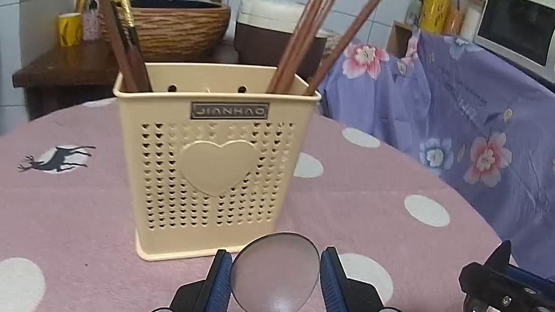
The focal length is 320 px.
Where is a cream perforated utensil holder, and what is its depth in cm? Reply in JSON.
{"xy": [213, 147], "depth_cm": 21.6}
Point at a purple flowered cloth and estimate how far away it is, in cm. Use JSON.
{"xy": [520, 172], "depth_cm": 61.6}
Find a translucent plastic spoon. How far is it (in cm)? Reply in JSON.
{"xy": [277, 269], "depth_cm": 12.4}
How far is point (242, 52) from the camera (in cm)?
73.9
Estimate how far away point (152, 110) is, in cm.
18.6
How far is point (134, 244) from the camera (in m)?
0.27
